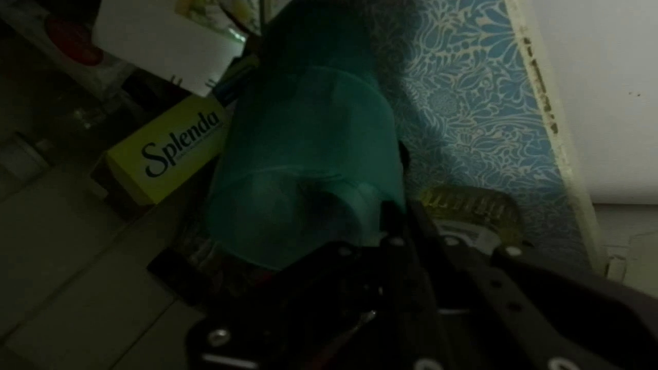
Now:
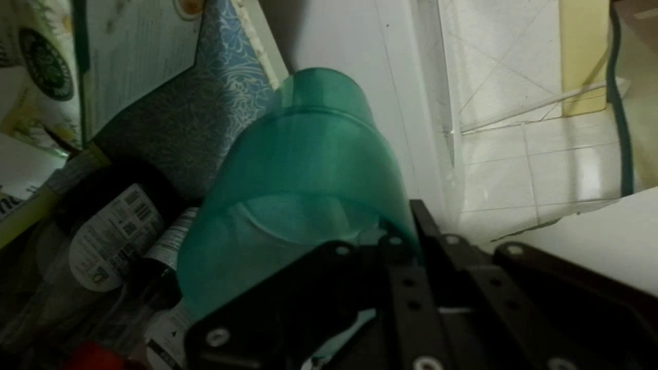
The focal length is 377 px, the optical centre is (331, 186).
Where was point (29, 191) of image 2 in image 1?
[207, 86]
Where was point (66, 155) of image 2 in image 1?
[243, 39]
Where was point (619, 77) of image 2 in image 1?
out of view
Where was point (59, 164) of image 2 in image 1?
[237, 51]
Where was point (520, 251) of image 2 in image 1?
on the gripper
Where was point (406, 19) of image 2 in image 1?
out of view
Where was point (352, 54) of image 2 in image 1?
out of view
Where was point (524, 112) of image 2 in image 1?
out of view
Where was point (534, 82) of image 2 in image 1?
out of view
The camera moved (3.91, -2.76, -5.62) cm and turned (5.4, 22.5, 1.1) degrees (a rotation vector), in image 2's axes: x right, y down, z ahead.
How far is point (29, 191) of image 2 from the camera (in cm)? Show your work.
Same point in image 1: (207, 86)
Lens distortion: small
With the camera's turn undone = (207, 86) rotated by (-5.4, -22.5, -1.1) degrees = (10, 108)
Parallax in y = 108 - 191 = -83 px
Pixels from centre = 108 - 186 = -78 px
Depth = (focal length * move down - pixels from centre * move ahead) / parallax = (377 * (-2.76) - (-78) * (-5.62)) / (-83) = (-1040.52 - 438.36) / (-83) = -1478.88 / (-83) = 17.8 cm
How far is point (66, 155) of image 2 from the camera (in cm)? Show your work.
Same point in image 1: (243, 39)
Lens distortion: small
With the camera's turn undone = (243, 39) rotated by (-5.4, -22.5, -1.1) degrees = (64, 58)
Parallax in y = 58 - 155 = -97 px
Pixels from centre = 58 - 186 = -128 px
Depth = (focal length * move down - pixels from centre * move ahead) / parallax = (377 * (-2.76) - (-128) * (-5.62)) / (-97) = (-1040.52 - 719.36) / (-97) = -1759.88 / (-97) = 18.1 cm
